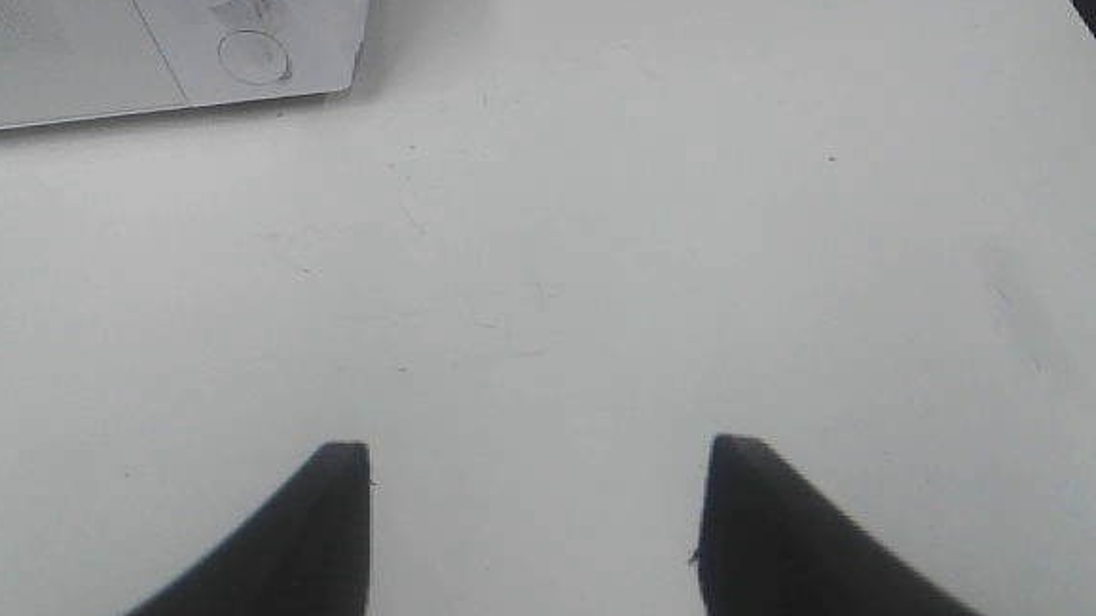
The round button at (255, 59) should sit in the middle of the final image. Adding canvas is not allowed, only trimming: which side, right or left?

right

Relative to the round button at (255, 59), is steering to the left a move toward or away from it?

toward

